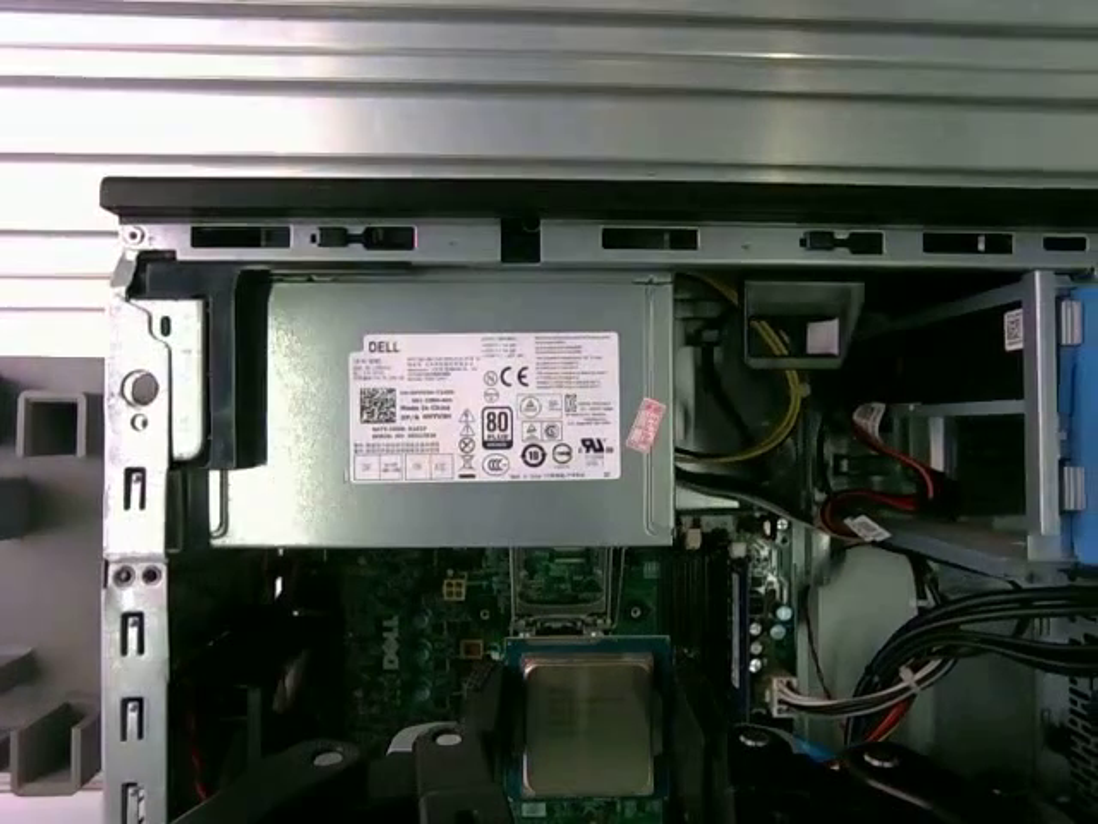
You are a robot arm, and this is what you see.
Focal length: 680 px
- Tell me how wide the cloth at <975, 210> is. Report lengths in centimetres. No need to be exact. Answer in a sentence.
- I'd need a view that shows the cloth, and this one doesn't.
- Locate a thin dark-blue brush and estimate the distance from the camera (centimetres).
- I can't spot any thin dark-blue brush.
- how wide would u say the power supply at <448, 414> is
Report lengths in centimetres. No need to be exact. Tell me briefly.
- 11 cm wide.
